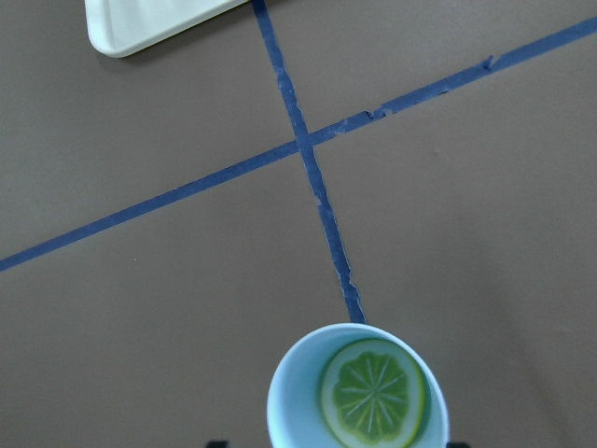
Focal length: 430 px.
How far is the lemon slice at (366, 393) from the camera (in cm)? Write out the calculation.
Physical span ~ 5.7 cm
Edge pixels: (321, 393), (424, 393)
Span in the image = 424 - 321 = 103 px
Depth = focal length * physical span / span in the image = 430 * 5.7 / 103 = 23.8 cm
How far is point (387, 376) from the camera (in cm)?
24.1
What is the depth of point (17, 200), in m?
0.374
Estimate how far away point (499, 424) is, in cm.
23.7
